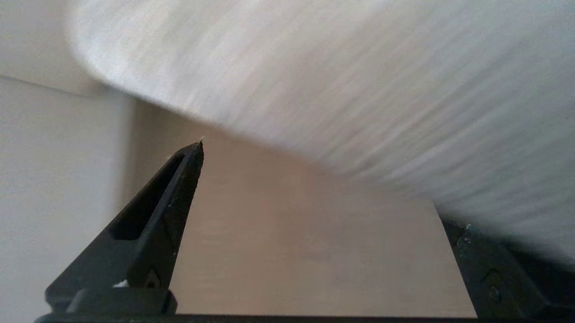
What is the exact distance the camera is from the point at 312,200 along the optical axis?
35.9cm

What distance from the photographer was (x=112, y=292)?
58 mm

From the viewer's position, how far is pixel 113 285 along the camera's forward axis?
6.1 cm

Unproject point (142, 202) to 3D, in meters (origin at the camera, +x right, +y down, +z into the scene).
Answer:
(-0.043, 0.012, 0.085)

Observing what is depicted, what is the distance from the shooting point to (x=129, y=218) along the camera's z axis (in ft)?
0.260

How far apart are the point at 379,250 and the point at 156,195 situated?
0.256 meters

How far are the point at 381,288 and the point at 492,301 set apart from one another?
22.3cm

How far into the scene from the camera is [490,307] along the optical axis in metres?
0.076

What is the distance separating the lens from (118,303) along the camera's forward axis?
56 mm

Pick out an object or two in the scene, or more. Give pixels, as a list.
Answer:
- blurred rug (337,81)

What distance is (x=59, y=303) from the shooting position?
59mm

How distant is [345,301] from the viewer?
11.46 inches

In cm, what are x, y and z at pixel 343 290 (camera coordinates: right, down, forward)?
(5.6, 13.1, 29.6)
